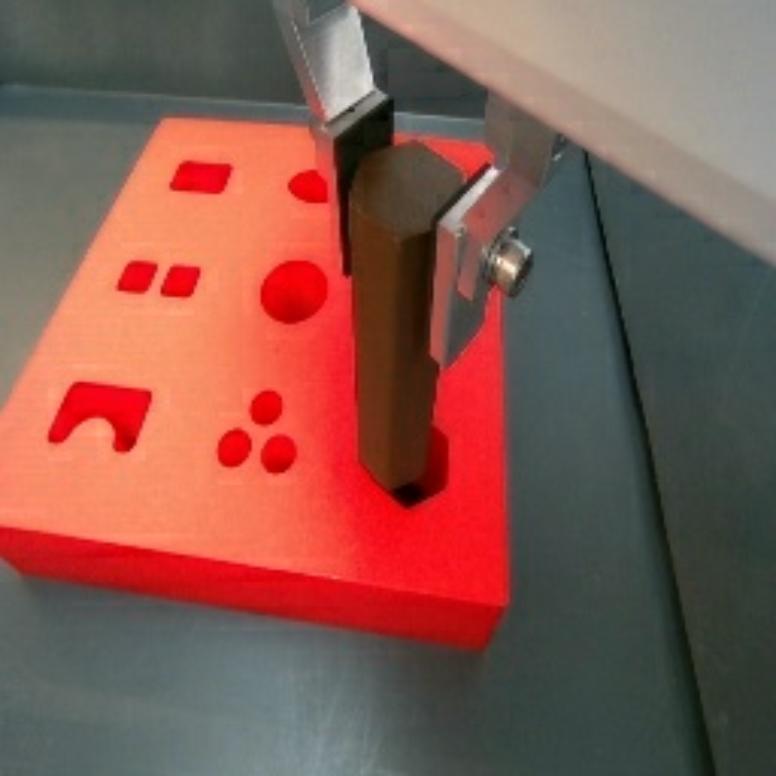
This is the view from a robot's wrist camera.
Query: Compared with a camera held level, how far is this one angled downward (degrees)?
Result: 53 deg
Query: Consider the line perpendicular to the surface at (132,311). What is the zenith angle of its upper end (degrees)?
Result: 1 deg
